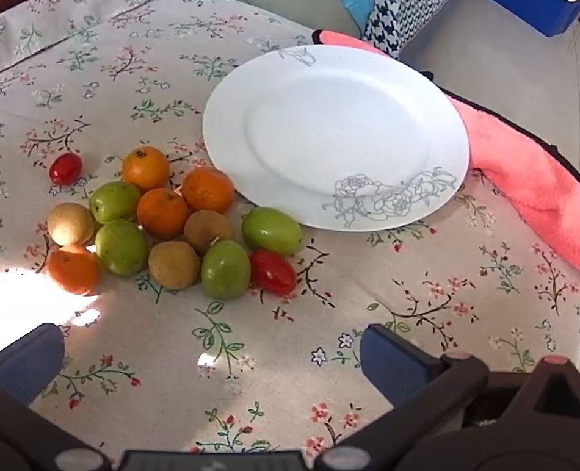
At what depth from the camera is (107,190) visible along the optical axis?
0.259 meters

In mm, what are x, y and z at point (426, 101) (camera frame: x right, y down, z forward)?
(119, -112, 365)

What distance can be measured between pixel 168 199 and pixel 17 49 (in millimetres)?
276

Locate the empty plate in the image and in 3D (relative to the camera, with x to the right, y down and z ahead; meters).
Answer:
(334, 140), at (0.036, -0.072, 0.344)

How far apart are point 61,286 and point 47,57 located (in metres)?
0.276

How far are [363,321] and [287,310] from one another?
4.6 cm

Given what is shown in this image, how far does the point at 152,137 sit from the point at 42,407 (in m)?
0.210

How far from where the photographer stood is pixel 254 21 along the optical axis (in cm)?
46.6

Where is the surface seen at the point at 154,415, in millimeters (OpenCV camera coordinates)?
(-66, 94, 213)

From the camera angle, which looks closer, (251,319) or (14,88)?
(251,319)

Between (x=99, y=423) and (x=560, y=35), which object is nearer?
(x=99, y=423)

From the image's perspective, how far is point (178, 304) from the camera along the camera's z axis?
25.2 centimetres

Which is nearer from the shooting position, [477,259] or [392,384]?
[392,384]

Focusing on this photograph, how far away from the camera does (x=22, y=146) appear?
0.987 feet

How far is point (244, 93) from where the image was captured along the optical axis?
361 millimetres

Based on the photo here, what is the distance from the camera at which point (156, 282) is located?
0.844 ft

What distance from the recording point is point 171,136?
32.9 centimetres

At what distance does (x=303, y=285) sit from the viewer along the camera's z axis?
274 mm
